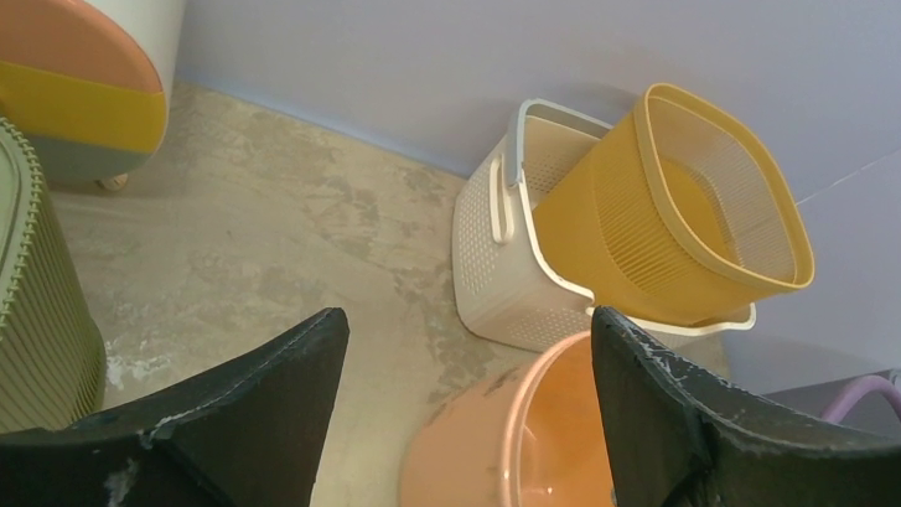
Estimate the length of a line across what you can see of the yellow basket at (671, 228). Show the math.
Actual span ≈ 24.9 cm
Opposite edges: (595, 145), (756, 301)
Span in pixels = √((756 − 595)² + (301 − 145)²) = 224 px
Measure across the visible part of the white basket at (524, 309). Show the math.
Actual span ≈ 31.0 cm
Opposite edges: (515, 345), (538, 99)
Span in pixels = √((538 − 515)² + (345 − 99)²) = 247 px
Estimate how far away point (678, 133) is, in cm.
70.2
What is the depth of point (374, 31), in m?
0.614
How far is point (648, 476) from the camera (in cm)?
9.4
